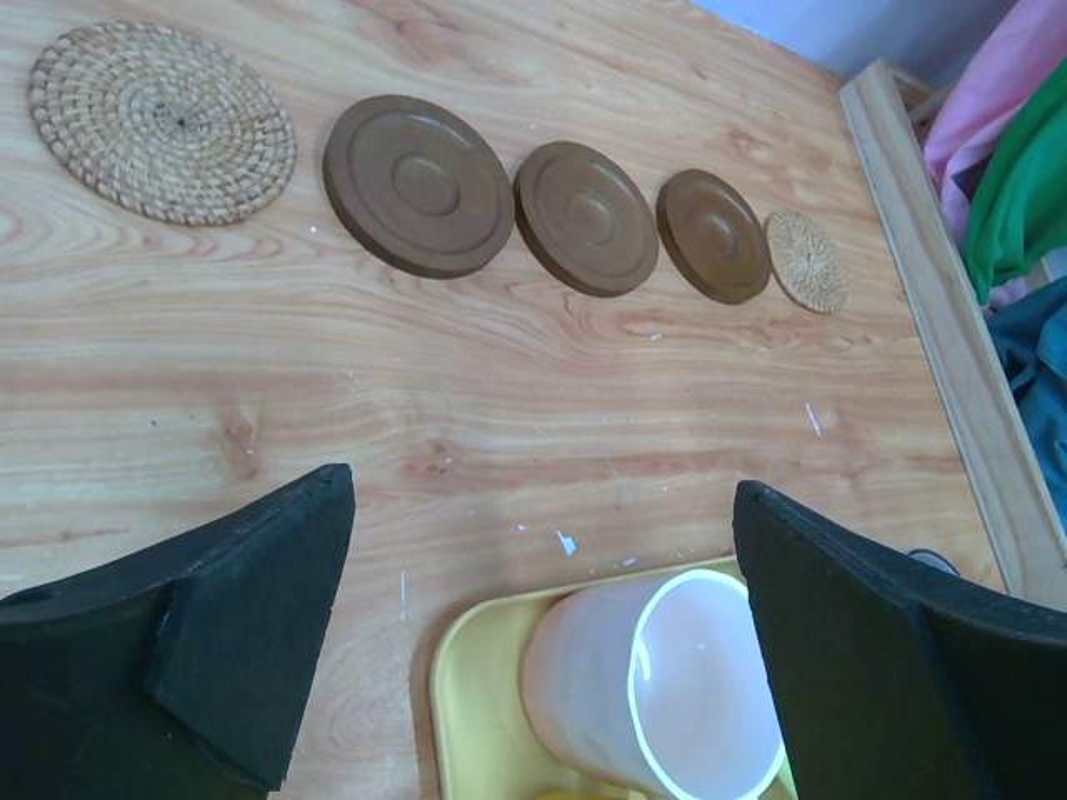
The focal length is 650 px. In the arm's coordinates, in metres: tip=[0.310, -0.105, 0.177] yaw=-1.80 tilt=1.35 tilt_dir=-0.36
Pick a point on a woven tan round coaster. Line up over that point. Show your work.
Woven tan round coaster: at (169, 125)
Where the gripper would land: (346, 587)
Offset right in the picture ≈ -0.118 m
Offset up in the picture ≈ 0.193 m
Picture right, in the arm's axes = (cos(yaw), sin(yaw)) = (cos(-1.80), sin(-1.80)) = (-0.227, -0.974)
Picture up, in the arm's axes = (-sin(yaw), cos(yaw)) = (0.974, -0.227)
Move = offset right × picture right + offset up × picture up = -0.118 × (-0.227, -0.974) + 0.193 × (0.974, -0.227) = (0.215, 0.071) m
Goal = tip + move = (0.310, -0.105) + (0.215, 0.071) = (0.525, -0.034) m
Distance to move = √(0.215² + 0.071²) = 0.226 m
Lined up before the move (within 0.02 m)? 0.226 ≥ 0.02, so no
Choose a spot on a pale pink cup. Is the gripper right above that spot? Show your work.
Pale pink cup: at (684, 690)
Where the gripper would land: (346, 587)
Offset right in the picture ≈ 0.159 m
Offset up in the picture ≈ -0.035 m
Picture right, in the arm's axes = (cos(yaw), sin(yaw)) = (cos(-1.80), sin(-1.80)) = (-0.227, -0.974)
Picture up, in the arm's axes = (-sin(yaw), cos(yaw)) = (0.974, -0.227)
Move = offset right × picture right + offset up × picture up = 0.159 × (-0.227, -0.974) + (-0.035) × (0.974, -0.227) = (-0.070, -0.147) m
Goal = tip + move = (0.310, -0.105) + (-0.070, -0.147) = (0.240, -0.252) m
Distance to move = √((-0.070)² + (-0.147)²) = 0.163 m
Lined up (within 0.02 m)? 0.163 ≥ 0.02, so no
